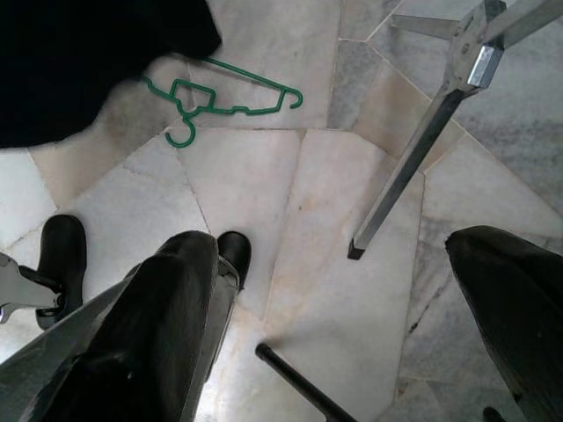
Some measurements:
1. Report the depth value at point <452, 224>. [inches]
26.2 in
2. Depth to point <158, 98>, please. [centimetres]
63.1 cm
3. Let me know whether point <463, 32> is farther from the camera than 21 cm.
yes
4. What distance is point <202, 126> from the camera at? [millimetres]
635 mm
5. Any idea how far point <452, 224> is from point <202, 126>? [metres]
0.496 m
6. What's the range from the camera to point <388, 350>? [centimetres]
65.5 cm
